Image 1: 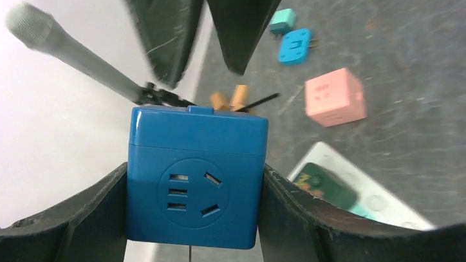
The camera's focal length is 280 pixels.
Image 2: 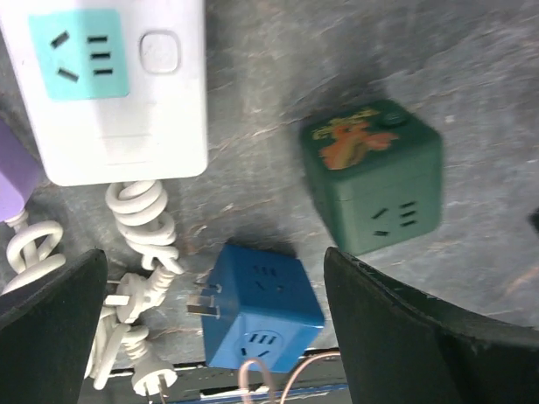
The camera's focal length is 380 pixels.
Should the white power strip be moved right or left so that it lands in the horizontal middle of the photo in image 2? Right.
